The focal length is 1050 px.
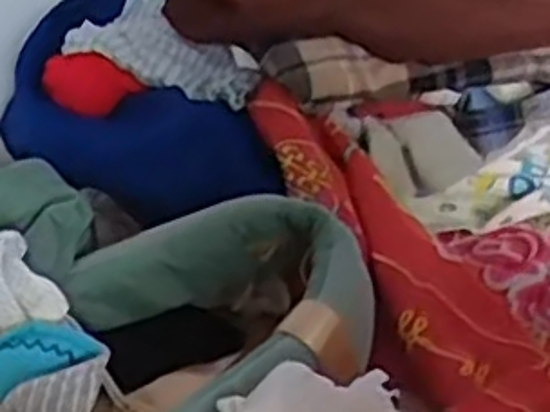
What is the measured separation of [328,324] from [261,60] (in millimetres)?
251

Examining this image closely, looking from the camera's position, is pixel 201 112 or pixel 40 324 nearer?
pixel 40 324

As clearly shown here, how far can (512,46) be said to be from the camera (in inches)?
30.66

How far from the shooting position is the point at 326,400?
48.2cm

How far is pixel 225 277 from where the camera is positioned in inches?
26.43

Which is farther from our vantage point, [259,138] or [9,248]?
[259,138]

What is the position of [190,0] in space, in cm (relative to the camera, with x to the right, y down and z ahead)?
(-6.3, -15.4, 78.3)

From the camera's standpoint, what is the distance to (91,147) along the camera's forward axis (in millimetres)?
746

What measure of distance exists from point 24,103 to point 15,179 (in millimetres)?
102

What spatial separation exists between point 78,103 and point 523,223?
0.35 m

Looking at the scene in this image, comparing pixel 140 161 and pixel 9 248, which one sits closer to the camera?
pixel 9 248

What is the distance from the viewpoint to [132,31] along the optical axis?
31.73 inches

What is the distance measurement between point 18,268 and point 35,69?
0.23 meters

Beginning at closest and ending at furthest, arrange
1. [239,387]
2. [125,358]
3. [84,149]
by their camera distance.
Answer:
[239,387] < [125,358] < [84,149]

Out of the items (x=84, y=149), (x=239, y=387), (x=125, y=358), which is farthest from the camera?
(x=84, y=149)

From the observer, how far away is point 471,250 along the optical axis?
29.55 inches

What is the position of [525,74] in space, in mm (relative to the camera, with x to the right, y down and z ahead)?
(182, -95, 761)

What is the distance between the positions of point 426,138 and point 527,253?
110 mm

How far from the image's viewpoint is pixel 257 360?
534 millimetres

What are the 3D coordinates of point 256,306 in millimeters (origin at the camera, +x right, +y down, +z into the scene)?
(-12, 66, 687)

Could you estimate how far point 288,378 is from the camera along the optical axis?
0.50m

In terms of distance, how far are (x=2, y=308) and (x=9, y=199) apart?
0.387 feet

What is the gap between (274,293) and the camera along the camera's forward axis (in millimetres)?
690
